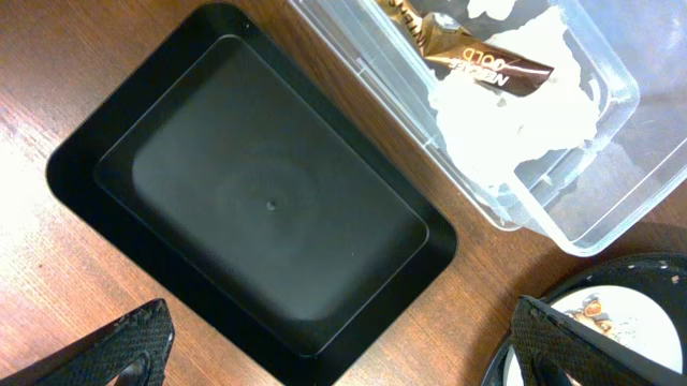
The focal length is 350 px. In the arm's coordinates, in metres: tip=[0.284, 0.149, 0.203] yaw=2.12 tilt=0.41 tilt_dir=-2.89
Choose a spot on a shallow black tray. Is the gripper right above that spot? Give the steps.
Shallow black tray: pixel (218, 171)
Where the gripper would land: (312, 216)
Error right in the image ~ -0.078 m
Error up in the image ~ 0.039 m
Image right, in the arm's axes = (cos(yaw), sin(yaw)) = (cos(2.12), sin(2.12)) = (-0.522, 0.853)
Image up, in the arm's axes = (-sin(yaw), cos(yaw)) = (-0.853, -0.522)
Move = error right * image right + error up * image up = -0.078 * (-0.522, 0.853) + 0.039 * (-0.853, -0.522) = (0.007, -0.087) m
New position = tip + move = (0.284, 0.149) + (0.007, -0.087) = (0.291, 0.062) m
Distance to move = sqrt(0.007**2 + (-0.087)**2) = 0.087 m
Lined up (within 0.02 m)? 0.087 >= 0.02, so no
